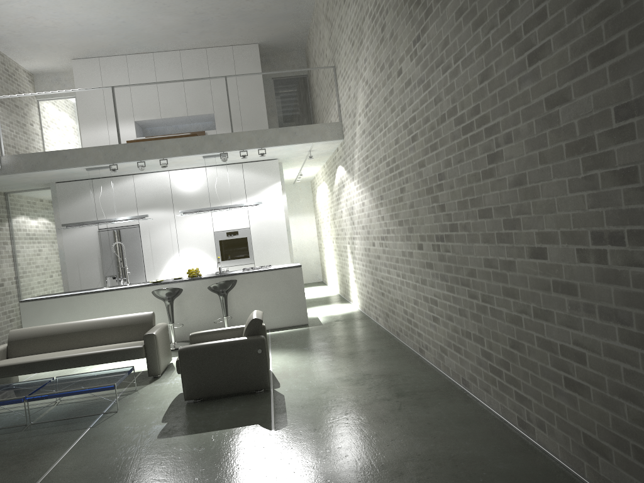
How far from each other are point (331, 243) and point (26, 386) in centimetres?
837

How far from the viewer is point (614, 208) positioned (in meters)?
2.43

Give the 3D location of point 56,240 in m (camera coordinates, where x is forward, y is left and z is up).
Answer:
(11.10, 5.29, 0.02)

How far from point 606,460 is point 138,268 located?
9271 mm

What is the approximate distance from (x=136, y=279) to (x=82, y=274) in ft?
3.34

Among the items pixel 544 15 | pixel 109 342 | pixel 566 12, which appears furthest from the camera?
pixel 109 342

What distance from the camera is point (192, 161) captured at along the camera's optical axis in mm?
9949

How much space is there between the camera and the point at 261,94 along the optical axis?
1296 cm

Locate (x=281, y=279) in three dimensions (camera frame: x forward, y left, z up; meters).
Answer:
(9.00, 0.65, -0.61)

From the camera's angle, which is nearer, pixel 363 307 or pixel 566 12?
pixel 566 12

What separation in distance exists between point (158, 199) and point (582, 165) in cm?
915

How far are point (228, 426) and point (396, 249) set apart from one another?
303 cm

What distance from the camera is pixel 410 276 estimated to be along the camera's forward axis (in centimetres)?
613

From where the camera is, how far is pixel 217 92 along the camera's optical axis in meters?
12.9

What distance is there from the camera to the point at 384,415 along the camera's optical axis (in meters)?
4.33

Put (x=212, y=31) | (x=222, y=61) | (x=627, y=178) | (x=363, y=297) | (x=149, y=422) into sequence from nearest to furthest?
1. (x=627, y=178)
2. (x=149, y=422)
3. (x=363, y=297)
4. (x=212, y=31)
5. (x=222, y=61)

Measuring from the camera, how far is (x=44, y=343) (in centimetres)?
698

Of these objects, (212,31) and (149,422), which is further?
(212,31)

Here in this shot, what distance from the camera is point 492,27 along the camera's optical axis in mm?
3385

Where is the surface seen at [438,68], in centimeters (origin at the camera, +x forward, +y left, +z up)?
(442, -93, 137)

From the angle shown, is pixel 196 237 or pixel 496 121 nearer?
pixel 496 121

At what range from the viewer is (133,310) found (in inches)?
346

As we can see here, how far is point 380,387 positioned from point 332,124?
551cm
